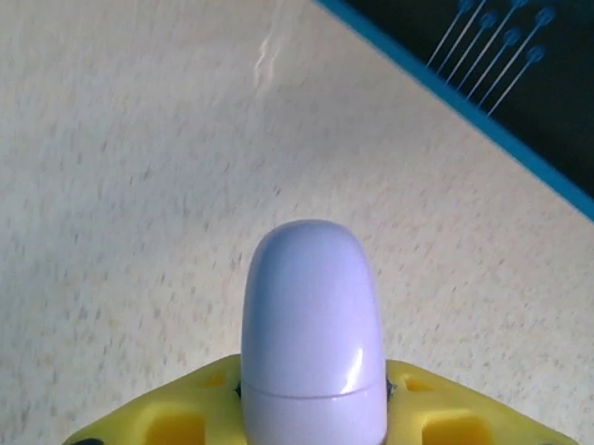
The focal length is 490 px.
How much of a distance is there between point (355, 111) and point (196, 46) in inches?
6.95

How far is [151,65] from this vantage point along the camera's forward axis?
447mm

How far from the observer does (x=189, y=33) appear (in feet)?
1.66

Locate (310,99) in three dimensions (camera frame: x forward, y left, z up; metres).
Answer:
(0.501, -0.014, 0.128)

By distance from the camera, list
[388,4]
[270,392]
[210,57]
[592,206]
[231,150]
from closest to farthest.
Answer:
1. [270,392]
2. [231,150]
3. [210,57]
4. [592,206]
5. [388,4]

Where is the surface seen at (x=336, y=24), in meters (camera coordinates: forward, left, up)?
(0.643, -0.053, 0.266)

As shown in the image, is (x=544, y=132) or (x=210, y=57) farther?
(x=544, y=132)

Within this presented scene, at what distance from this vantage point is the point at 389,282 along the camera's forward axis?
37.3 centimetres

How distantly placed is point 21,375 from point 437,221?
0.34m

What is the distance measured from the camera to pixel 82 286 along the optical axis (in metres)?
0.29

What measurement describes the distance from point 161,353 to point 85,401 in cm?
4.5

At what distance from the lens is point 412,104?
57.0 centimetres

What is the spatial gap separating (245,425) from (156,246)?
270 millimetres

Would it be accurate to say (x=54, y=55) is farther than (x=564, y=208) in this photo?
No

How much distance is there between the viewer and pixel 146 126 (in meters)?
0.39

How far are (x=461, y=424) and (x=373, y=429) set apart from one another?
15 mm

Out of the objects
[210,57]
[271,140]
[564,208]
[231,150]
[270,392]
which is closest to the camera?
[270,392]

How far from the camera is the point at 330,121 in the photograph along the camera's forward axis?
488mm

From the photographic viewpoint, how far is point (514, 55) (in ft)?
1.93

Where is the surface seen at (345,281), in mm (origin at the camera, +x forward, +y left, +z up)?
(70, -7, -8)

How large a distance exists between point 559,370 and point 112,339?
1.072 feet

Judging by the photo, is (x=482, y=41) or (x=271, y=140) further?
(x=482, y=41)

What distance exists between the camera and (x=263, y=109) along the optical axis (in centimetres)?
46.2
